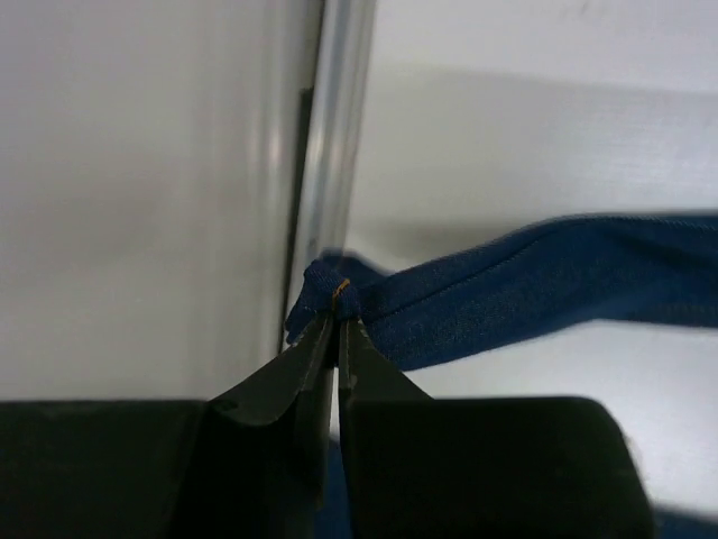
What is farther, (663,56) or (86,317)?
(86,317)

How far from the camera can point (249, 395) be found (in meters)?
0.079

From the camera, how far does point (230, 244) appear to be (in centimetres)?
32.2

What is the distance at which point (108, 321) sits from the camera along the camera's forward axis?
0.358m

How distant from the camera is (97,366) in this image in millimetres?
369

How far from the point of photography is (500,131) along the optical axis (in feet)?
0.901

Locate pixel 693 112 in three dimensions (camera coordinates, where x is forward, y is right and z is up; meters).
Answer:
(0.252, 0.200, 0.095)

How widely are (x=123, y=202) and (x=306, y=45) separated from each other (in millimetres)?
182

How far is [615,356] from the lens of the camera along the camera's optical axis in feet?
0.918

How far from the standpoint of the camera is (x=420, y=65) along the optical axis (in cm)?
27.9

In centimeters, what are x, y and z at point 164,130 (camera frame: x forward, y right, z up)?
(31.4, -13.5, 10.5)

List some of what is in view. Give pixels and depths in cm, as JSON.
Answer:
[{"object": "metal rail", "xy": [337, 112], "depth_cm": 30.1}]

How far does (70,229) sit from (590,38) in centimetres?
39.3

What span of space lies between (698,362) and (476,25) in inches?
9.89

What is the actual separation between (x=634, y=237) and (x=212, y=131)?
27.8 cm

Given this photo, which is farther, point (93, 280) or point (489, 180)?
point (93, 280)

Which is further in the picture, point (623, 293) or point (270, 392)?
point (623, 293)

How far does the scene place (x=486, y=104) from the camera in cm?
27.4
